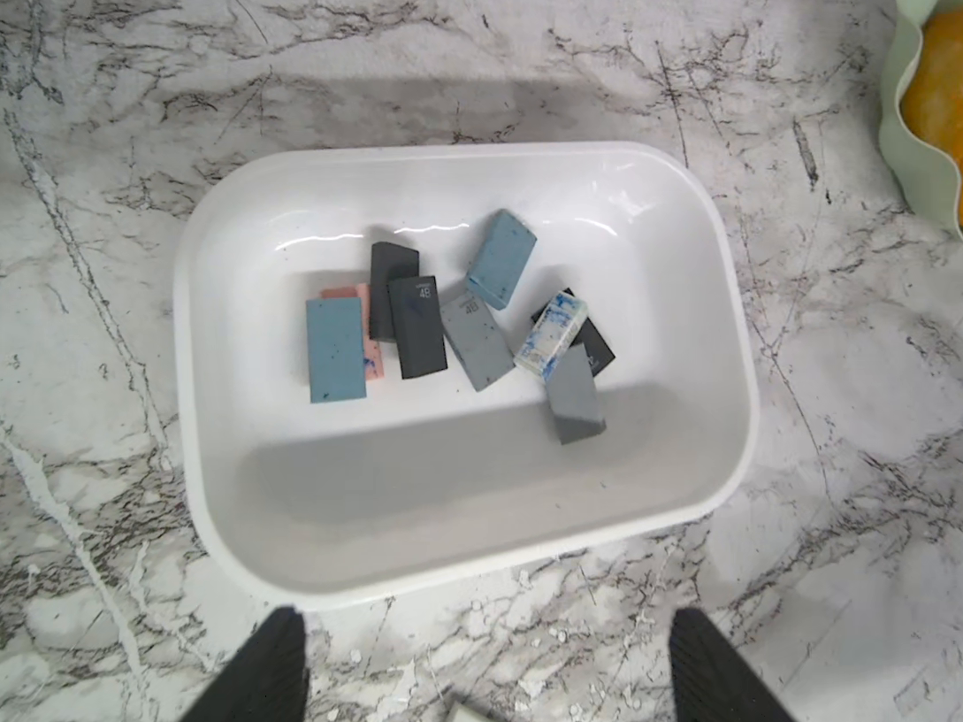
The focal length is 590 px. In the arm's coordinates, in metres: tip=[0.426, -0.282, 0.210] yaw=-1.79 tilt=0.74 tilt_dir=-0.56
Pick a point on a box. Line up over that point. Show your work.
Box: pixel (199, 327)
Going straight down, the gripper lands at: (353, 508)
Error right in the picture ≈ -0.065 m
Error up in the picture ≈ 0.067 m
Picture right, in the arm's axes = (cos(yaw), sin(yaw)) = (cos(-1.79), sin(-1.79)) = (-0.217, -0.976)
Picture up, in the arm's axes = (-sin(yaw), cos(yaw)) = (0.976, -0.217)
Move = error right × picture right + error up × picture up = -0.065 × (-0.217, -0.976) + 0.067 × (0.976, -0.217) = (0.079, 0.049) m
New position = tip + move = (0.426, -0.282) + (0.079, 0.049) = (0.505, -0.233) m
Distance to move = √(0.079² + 0.049²) = 0.093 m
Lined up before the move (within 0.02 m)? 0.093 ≥ 0.02, so no
